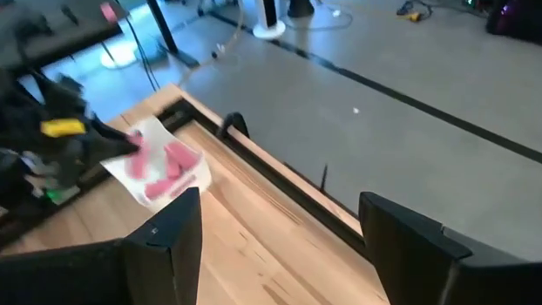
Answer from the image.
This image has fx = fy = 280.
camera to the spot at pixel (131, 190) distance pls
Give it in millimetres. 479
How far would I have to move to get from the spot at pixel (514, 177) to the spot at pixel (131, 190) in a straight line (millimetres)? 1731
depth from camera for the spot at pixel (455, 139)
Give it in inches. 62.5
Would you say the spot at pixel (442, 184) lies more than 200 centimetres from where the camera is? No
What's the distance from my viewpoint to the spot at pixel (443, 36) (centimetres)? 221.7
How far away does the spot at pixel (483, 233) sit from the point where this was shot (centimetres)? 124.7
